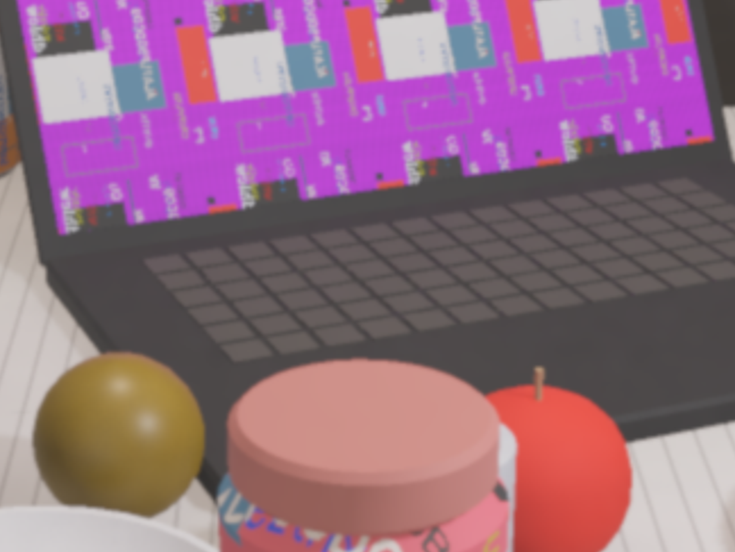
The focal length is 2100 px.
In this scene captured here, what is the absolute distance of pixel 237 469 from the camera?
444 mm

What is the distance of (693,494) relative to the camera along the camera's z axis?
0.717m

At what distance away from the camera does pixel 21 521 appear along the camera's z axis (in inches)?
25.19

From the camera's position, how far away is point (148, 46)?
907 mm

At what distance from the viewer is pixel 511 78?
0.967 metres

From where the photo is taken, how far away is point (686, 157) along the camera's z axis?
99.5 cm
